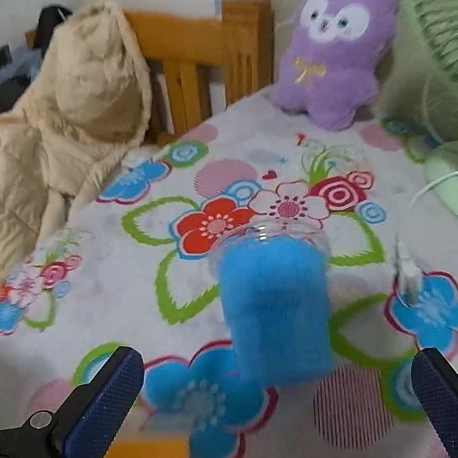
**If the purple plush toy were pushed a little toward the right edge of the frame, would it get farther from the centre?**
yes

**Drag the purple plush toy horizontally toward the nearest side edge of the frame. Which of its sides is at the front, right or left?**
right

**Were both items moved onto the same ray from the camera without changing their distances, which would be the occluded one, the blue fuzzy plastic cup or the purple plush toy?**
the purple plush toy

